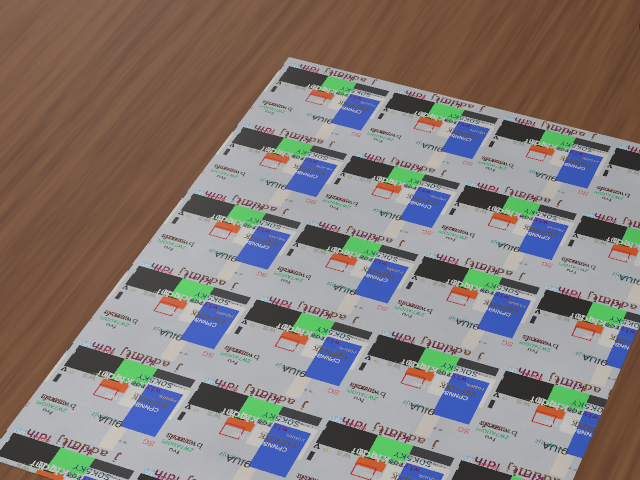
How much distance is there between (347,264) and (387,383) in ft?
0.247

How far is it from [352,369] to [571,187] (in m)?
0.158

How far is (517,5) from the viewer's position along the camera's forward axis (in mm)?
1020

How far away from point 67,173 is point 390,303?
167 mm

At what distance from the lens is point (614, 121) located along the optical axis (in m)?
0.944

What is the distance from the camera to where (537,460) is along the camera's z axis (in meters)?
0.770

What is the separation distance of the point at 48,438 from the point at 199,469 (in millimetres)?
61

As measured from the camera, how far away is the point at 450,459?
2.525 ft

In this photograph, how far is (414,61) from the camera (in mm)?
979

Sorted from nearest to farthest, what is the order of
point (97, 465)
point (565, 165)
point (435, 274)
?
1. point (97, 465)
2. point (435, 274)
3. point (565, 165)

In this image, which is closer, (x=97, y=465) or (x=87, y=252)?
(x=97, y=465)

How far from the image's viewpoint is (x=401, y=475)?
0.762 metres

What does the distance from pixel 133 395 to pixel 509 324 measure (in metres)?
0.159

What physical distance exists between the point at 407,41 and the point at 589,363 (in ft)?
0.795

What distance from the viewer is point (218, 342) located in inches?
32.22

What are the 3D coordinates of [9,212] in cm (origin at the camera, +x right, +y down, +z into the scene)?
(-13.7, -1.2, 88.2)

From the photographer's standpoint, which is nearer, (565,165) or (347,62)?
(565,165)

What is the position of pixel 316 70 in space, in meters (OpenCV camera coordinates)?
(-0.002, -0.082, 0.971)

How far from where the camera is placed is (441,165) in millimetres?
914

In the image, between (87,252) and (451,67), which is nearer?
(87,252)

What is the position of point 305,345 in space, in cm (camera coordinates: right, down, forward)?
(-0.6, 4.3, 81.8)

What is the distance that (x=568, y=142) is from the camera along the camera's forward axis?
36.60 inches

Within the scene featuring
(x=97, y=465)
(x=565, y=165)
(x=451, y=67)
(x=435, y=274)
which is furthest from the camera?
(x=451, y=67)
